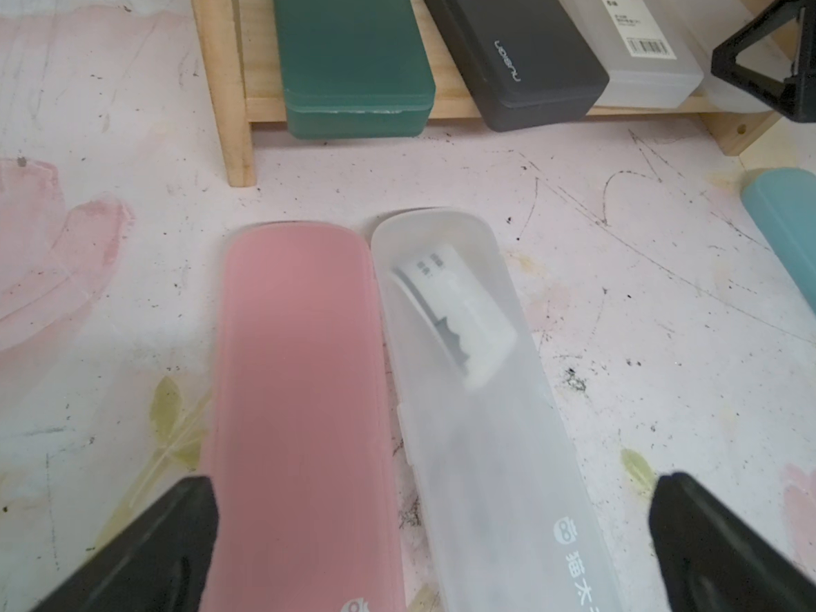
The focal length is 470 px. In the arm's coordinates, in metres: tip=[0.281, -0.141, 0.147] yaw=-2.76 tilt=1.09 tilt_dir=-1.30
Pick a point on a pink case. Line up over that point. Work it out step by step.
Pink case: at (302, 409)
Spot straight below the gripper: (374, 543)
Offset right in the picture ≈ -0.035 m
Offset up in the picture ≈ 0.046 m
Picture right, in the arm's axes = (cos(yaw), sin(yaw)) = (cos(-2.76), sin(-2.76)) = (-0.928, -0.372)
Picture up, in the arm's axes = (-sin(yaw), cos(yaw)) = (0.372, -0.928)
Move = offset right * picture right + offset up * picture up = -0.035 * (-0.928, -0.372) + 0.046 * (0.372, -0.928) = (0.050, -0.030) m
Target = tip + move = (0.281, -0.141) + (0.050, -0.030) = (0.331, -0.171) m
Distance to move = sqrt(0.050^2 + (-0.030)^2) = 0.058 m
Lined up to begin with (within 0.02 m)? 0.058 >= 0.02, so no
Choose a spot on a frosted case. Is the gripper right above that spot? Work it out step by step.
Frosted case: at (482, 445)
Spot straight below the gripper: (374, 543)
Offset right in the picture ≈ 0.053 m
Offset up in the picture ≈ 0.040 m
Picture right, in the arm's axes = (cos(yaw), sin(yaw)) = (cos(-2.76), sin(-2.76)) = (-0.928, -0.372)
Picture up, in the arm's axes = (-sin(yaw), cos(yaw)) = (0.372, -0.928)
Move = offset right * picture right + offset up * picture up = 0.053 * (-0.928, -0.372) + 0.040 * (0.372, -0.928) = (-0.034, -0.057) m
Target = tip + move = (0.281, -0.141) + (-0.034, -0.057) = (0.247, -0.198) m
Distance to move = sqrt((-0.034)^2 + (-0.057)^2) = 0.066 m
Lined up (within 0.02 m)? 0.066 >= 0.02, so no
